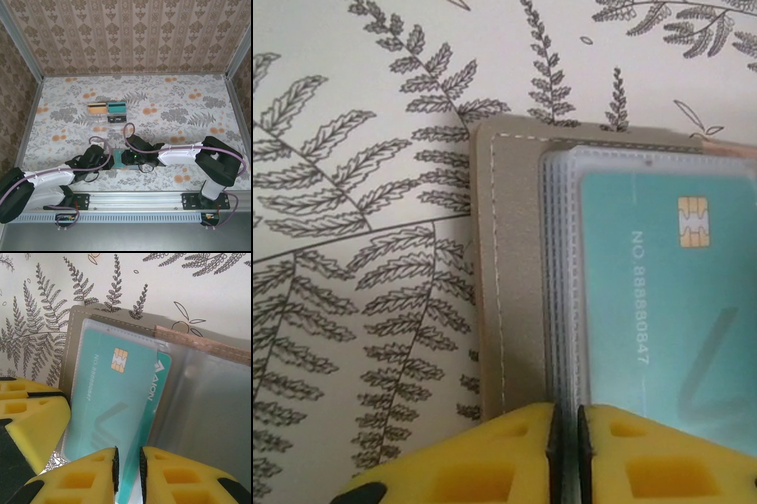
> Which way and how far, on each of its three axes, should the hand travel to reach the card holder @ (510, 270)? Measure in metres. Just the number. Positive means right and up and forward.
[-0.011, +0.026, +0.014]
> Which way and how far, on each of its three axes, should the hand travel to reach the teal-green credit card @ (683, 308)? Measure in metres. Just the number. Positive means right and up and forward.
[+0.025, +0.013, +0.020]
